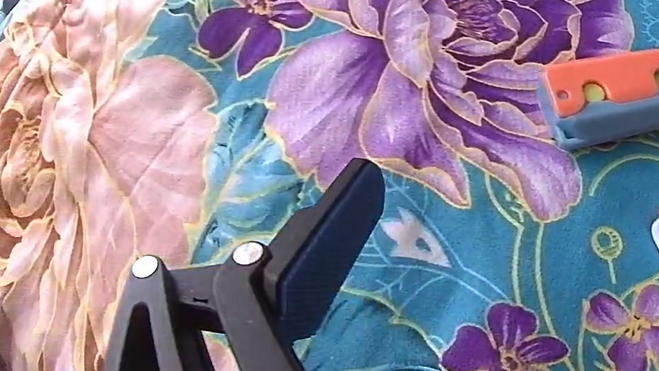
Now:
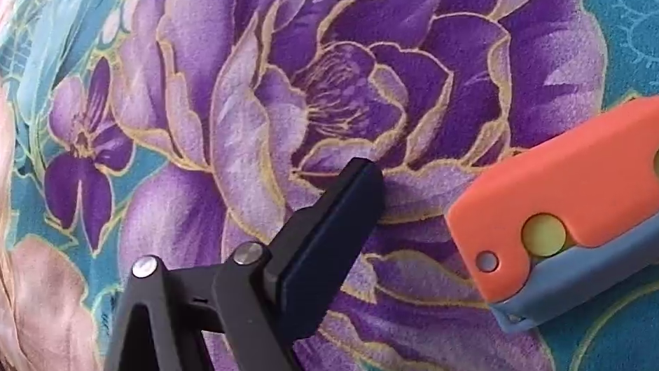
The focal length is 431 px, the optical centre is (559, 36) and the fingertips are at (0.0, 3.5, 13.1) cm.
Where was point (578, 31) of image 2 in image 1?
[619, 19]
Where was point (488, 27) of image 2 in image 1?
[569, 6]
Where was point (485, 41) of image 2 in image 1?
[567, 12]
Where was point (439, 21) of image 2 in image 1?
out of view
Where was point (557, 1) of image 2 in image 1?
[609, 2]
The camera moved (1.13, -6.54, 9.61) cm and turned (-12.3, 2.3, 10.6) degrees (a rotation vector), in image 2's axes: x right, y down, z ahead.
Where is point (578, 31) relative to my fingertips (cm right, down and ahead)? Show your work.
In image 1: (619, 19)
Lens distortion: small
Without the rotation = (619, 19) rotated by (12.3, -2.3, -10.6) degrees = (590, -85)
Parallax in y = -85 − 31 = -116 px
Pixels from centre = -85 − 36 = -121 px
Depth = (focal length × move down − pixels from centre × move ahead) ÷ parallax = (431 × (-6.54) − (-121) × 9.61) ÷ (-116) = (-2818.74 − (-1162.81)) ÷ (-116) = -1655.93 ÷ (-116) = 14.3 cm
Right of the camera = (x − centre x) × depth ÷ focal length = (578 − 559) × 14.3 ÷ 431 = 0.6 cm
Down from the camera = (y − centre y) × depth ÷ focal length = (31 − 36) × 14.3 ÷ 431 = -0.2 cm
Offset = (right, down, depth) − fingertips = (0.6, -0.2, 14.3) − (0.0, 3.5, 13.1) = (0.6, -3.7, 1.2) cm
Would the fingertips close on that exact spot? no
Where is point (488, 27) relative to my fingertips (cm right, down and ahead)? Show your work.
In image 1: (569, 6)
Lens distortion: small
Without the rotation = (569, 6) rotated by (12.3, -2.3, -10.6) degrees = (537, -89)
Parallax in y = -89 − 27 = -116 px
Pixels from centre = -89 − 36 = -125 px
Depth = (focal length × move down − pixels from centre × move ahead) ÷ parallax = (431 × (-6.54) − (-125) × 9.61) ÷ (-116) = (-2818.74 − (-1201.25)) ÷ (-116) = -1617.49 ÷ (-116) = 13.9 cm
Right of the camera = (x − centre x) × depth ÷ focal length = (488 − 559) × 13.9 ÷ 431 = -2.3 cm
Down from the camera = (y − centre y) × depth ÷ focal length = (27 − 36) × 13.9 ÷ 431 = -0.3 cm
Offset = (right, down, depth) − fingertips = (-2.3, -0.3, 13.9) − (0.0, 3.5, 13.1) = (-2.3, -3.8, 0.8) cm
Would the fingertips close on that exact spot? no
